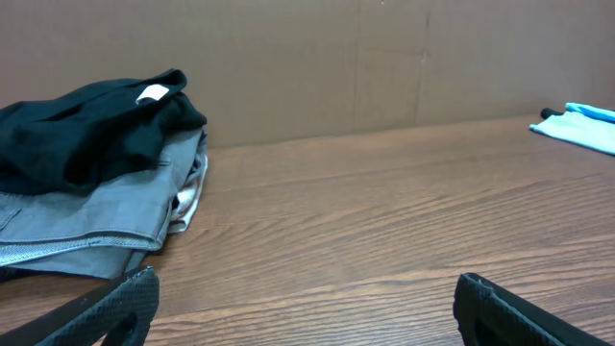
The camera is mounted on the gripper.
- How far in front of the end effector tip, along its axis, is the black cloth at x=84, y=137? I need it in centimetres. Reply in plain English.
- 20.6 cm ahead.
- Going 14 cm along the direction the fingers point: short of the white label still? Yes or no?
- Yes.
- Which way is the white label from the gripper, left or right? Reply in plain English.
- Easy: left.
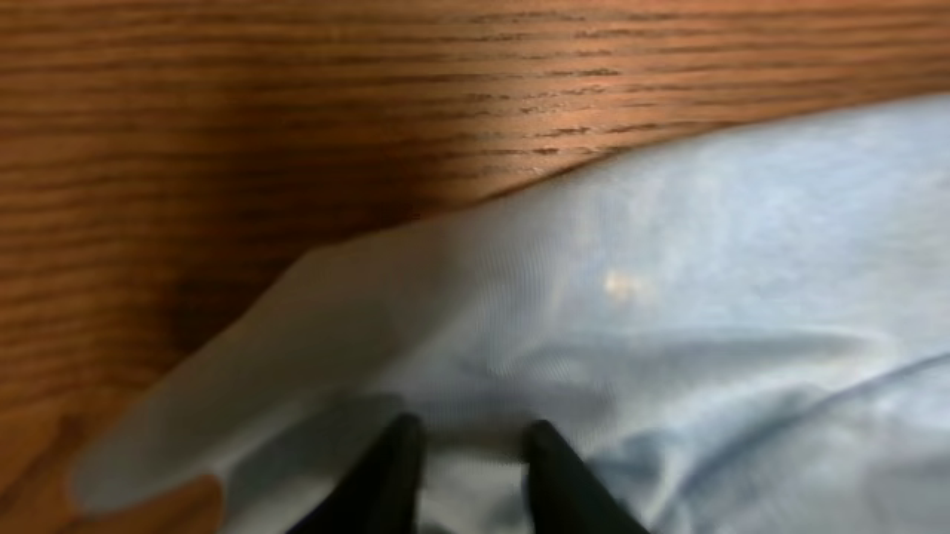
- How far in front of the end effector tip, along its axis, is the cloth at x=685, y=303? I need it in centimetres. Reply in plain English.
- 2.4 cm ahead.
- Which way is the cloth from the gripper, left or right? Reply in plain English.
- Easy: right.
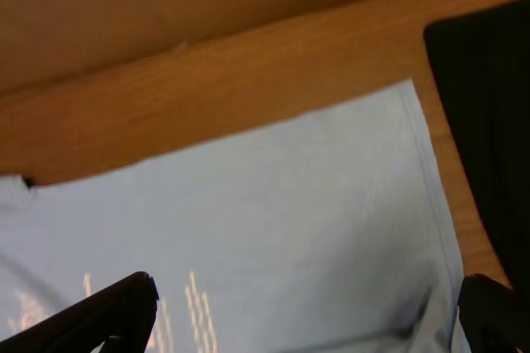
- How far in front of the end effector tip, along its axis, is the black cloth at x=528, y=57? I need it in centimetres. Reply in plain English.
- 25.7 cm ahead.
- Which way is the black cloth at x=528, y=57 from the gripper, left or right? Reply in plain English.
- Easy: right.
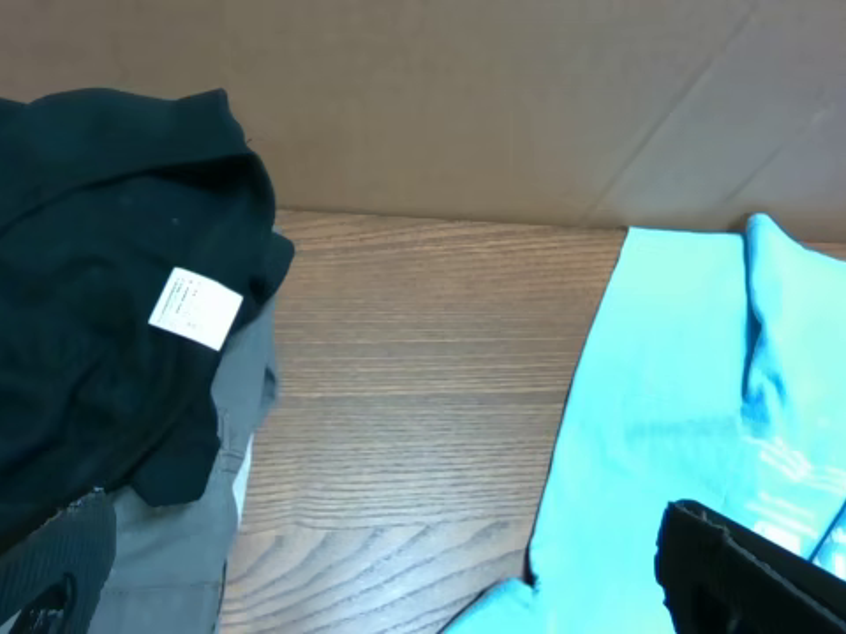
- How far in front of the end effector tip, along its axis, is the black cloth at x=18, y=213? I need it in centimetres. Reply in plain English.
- 17.5 cm ahead.
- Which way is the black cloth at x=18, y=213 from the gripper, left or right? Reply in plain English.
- Easy: left.
